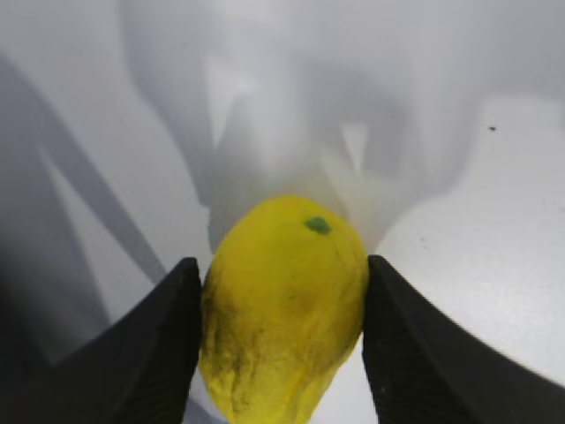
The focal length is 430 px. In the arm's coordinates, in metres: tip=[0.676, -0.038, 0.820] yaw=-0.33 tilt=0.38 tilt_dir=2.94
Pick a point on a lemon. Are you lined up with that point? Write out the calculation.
Lemon: at (282, 301)
Going straight down, the gripper lands at: (280, 286)
Offset right in the image ≈ 0.005 m
Offset up in the image ≈ 0.006 m (measured in the arm's xy plane; from this camera angle, the point appears below the landing spot)
Image right, in the arm's axes = (cos(yaw), sin(yaw)) = (cos(-0.33), sin(-0.33)) = (0.946, -0.324)
Image up, in the arm's axes = (-sin(yaw), cos(yaw)) = (0.324, 0.946)
Move = offset right × image right + offset up × image up = 0.005 × (0.946, -0.324) + 0.006 × (0.324, 0.946) = (0.007, 0.004) m
Target = tip + move = (0.676, -0.038) + (0.007, 0.004) = (0.683, -0.034) m
Distance to move = √(0.007² + 0.004²) = 0.008 m
Lined up (within 0.02 m)? 0.008 < 0.02, so yes
